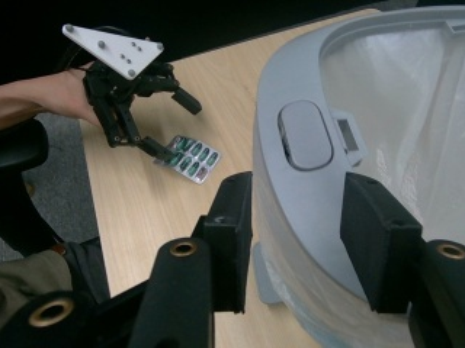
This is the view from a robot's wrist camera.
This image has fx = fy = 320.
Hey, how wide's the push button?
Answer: 0.021 m
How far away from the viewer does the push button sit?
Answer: 0.147 m
